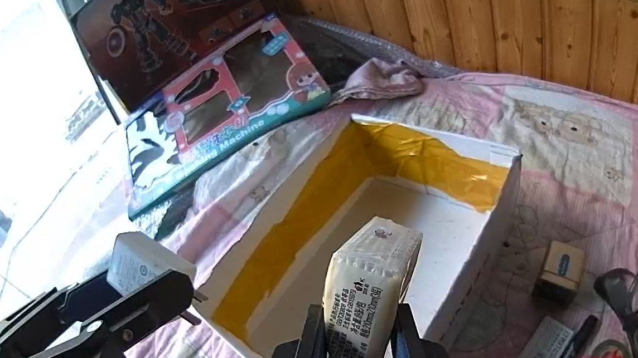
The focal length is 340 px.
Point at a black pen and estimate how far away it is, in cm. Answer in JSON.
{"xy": [583, 336], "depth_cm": 28.5}
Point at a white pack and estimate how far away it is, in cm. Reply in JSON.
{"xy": [544, 350], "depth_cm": 28.9}
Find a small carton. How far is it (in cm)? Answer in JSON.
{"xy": [561, 272], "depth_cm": 30.3}
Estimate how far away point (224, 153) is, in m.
0.603
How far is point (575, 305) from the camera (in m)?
0.316
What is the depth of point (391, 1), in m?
0.587
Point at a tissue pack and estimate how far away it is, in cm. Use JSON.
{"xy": [366, 297], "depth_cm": 10.1}
